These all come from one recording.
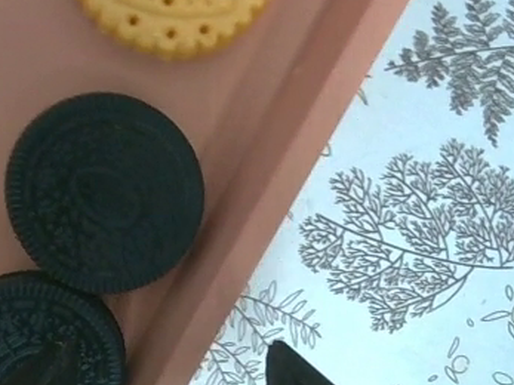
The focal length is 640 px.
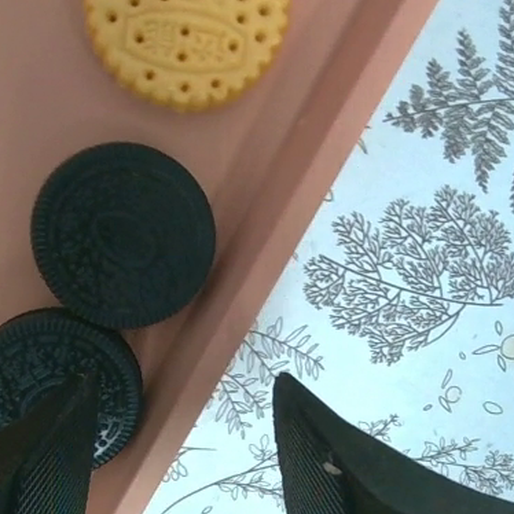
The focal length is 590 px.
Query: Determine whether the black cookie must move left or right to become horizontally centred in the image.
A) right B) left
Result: A
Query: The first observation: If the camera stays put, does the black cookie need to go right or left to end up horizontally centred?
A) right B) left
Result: A
